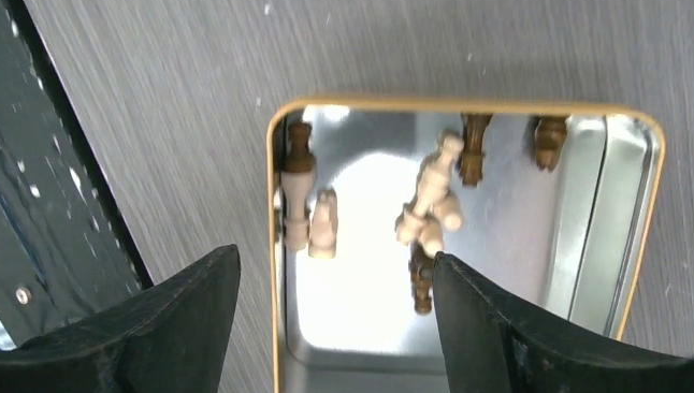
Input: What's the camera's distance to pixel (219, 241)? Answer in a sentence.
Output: From the lens, pixel (219, 241) is about 11.5 inches away.
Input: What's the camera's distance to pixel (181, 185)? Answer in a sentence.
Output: From the lens, pixel (181, 185) is about 11.1 inches away.
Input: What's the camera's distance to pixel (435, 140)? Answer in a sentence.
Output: From the lens, pixel (435, 140) is about 10.7 inches away.
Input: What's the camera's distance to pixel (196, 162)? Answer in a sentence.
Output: From the lens, pixel (196, 162) is about 11.0 inches away.
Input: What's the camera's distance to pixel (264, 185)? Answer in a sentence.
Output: From the lens, pixel (264, 185) is about 11.1 inches away.
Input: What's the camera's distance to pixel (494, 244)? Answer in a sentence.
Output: From the lens, pixel (494, 244) is about 11.3 inches away.
